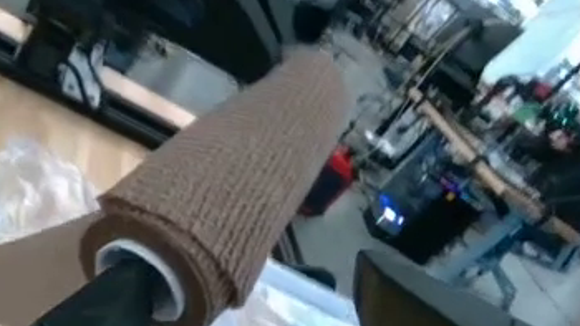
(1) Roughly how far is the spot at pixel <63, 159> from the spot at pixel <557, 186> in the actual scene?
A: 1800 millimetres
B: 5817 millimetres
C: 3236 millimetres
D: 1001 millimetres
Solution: C
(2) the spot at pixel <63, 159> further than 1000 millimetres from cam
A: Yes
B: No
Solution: B
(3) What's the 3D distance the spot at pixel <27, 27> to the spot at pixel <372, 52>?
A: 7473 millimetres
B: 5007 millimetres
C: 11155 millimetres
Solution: B
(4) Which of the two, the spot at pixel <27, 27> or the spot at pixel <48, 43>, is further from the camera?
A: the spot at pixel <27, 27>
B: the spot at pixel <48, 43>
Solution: A
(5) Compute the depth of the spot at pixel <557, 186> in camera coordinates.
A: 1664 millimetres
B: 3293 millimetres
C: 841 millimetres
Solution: B
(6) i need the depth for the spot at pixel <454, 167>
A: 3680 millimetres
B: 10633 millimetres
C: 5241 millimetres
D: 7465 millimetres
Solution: A
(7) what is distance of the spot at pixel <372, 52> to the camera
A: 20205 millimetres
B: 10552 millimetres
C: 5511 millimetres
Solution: C
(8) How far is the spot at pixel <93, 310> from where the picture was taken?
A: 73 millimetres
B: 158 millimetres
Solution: A
